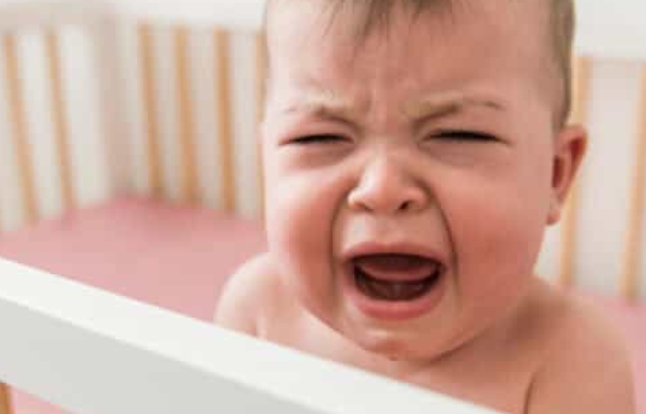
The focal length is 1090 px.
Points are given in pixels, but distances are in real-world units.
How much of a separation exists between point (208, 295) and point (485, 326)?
2.49 feet

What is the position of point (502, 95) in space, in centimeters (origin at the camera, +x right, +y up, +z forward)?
(8, 5, 51)

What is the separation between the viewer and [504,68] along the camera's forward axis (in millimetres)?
516

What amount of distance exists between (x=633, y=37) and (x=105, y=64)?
812 mm

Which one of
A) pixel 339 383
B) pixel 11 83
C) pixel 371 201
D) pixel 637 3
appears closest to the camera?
pixel 339 383

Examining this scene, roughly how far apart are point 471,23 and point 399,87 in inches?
1.7

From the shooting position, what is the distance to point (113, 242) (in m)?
1.49

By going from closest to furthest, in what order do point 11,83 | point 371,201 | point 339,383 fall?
point 339,383
point 371,201
point 11,83

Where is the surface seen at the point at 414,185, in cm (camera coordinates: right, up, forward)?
(4, 1, 49)

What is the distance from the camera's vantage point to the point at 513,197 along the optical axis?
52 cm

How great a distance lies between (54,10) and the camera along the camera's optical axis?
153 cm

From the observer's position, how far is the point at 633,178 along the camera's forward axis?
1.26m

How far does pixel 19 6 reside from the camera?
147 centimetres

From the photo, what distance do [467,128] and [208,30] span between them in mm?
1158

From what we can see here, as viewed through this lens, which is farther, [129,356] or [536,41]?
[536,41]

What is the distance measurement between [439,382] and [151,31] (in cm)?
115

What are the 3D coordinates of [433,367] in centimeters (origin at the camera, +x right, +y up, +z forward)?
(6, -9, 63)

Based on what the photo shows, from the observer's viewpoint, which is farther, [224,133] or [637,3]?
[224,133]

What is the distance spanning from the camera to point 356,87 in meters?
0.51

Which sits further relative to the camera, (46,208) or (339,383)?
(46,208)

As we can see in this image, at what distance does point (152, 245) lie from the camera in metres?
1.48

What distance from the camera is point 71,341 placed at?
0.41 meters

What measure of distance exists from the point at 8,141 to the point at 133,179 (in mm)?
225
